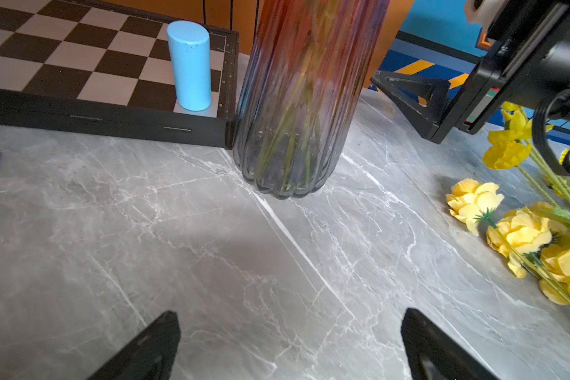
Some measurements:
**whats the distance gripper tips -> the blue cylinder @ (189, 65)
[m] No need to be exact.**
0.18 m

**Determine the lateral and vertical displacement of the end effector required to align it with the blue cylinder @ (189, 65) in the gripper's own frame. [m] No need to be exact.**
Left: 0.08 m; up: 0.09 m

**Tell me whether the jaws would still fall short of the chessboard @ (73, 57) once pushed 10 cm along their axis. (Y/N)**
Y

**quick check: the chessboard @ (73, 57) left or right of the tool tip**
Left

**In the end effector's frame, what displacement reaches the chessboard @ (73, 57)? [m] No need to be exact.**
Left: 0.20 m; up: 0.09 m; forward: 0.17 m

